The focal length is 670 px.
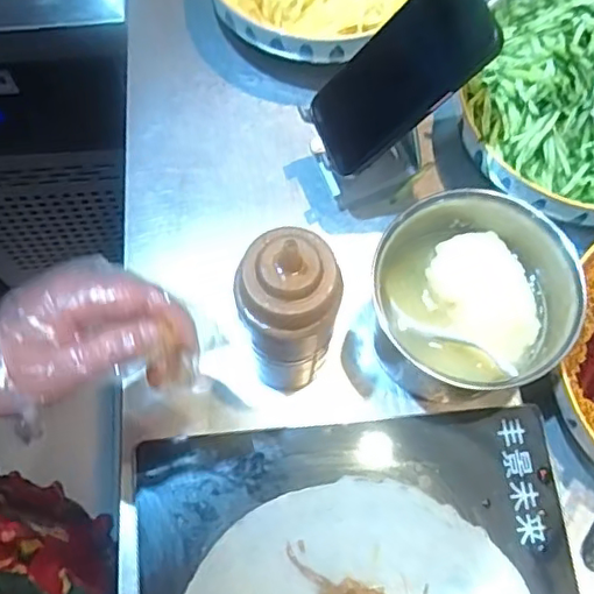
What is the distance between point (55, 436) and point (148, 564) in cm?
29.0

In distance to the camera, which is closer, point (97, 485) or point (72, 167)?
point (97, 485)

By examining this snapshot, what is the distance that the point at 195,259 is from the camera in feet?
1.889

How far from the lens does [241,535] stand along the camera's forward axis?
45.5cm

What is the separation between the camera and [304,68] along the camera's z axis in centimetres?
60.2

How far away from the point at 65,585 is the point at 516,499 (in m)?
0.336

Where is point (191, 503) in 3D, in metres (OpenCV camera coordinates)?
(-0.075, 0.146, 0.465)

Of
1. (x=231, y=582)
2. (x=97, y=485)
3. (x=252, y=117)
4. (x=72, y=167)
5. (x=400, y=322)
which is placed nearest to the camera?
(x=231, y=582)

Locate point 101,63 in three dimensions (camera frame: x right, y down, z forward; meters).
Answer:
(-0.198, -0.236, 0.687)

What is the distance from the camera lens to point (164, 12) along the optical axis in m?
0.652

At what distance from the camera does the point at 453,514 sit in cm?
46.6

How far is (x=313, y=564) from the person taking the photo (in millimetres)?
450

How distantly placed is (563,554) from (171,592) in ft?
0.890

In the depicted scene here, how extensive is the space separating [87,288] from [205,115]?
1.067 feet

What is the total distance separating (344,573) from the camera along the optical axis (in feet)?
1.465

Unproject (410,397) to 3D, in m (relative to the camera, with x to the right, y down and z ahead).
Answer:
(0.088, 0.079, 0.520)

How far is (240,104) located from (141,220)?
0.478 feet

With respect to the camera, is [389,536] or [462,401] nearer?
[389,536]

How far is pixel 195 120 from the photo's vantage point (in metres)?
0.615

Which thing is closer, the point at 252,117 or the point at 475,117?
the point at 475,117

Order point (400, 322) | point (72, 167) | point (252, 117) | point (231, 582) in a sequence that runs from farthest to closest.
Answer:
point (72, 167), point (252, 117), point (400, 322), point (231, 582)

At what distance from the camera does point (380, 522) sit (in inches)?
18.13

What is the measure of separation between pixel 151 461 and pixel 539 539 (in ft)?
0.920
